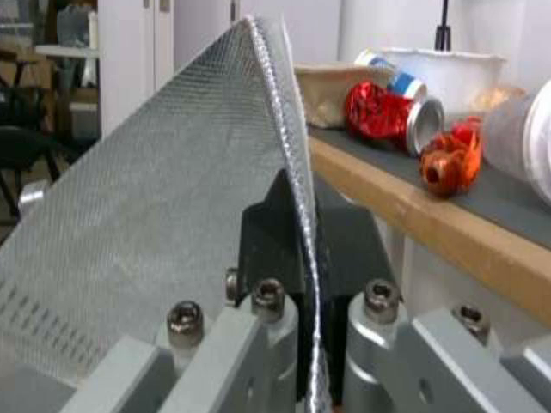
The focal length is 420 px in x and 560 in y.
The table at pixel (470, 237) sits 28.9 cm from the camera.
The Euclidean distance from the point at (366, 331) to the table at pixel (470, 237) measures 22.7 cm.
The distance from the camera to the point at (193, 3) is 123.9 cm.
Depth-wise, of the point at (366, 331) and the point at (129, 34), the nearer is the point at (366, 331).
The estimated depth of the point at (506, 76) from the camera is 97.6 cm.
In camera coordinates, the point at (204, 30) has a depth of 127.4 cm.
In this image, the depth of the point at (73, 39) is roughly 231.5 cm.
